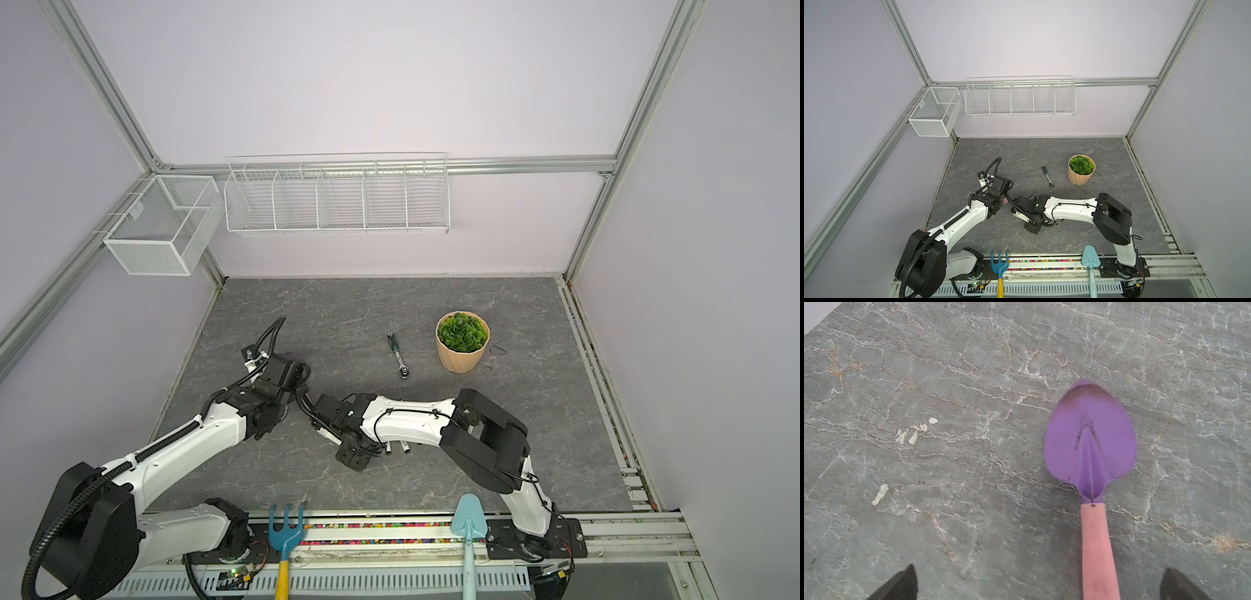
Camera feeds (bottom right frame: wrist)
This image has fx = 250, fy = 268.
Viewed through the wrist-mounted camera, the purple trowel located at (1091,440) is displaced vertically from the gripper's boresight by 0.004 meters up.
Looking down the gripper's axis, the fingertips are behind the purple trowel located at (1091,440) by 0.109 meters.
Relative to the jaws, the side-to-side position of the purple trowel located at (1091,440) is 0.046 meters to the right.
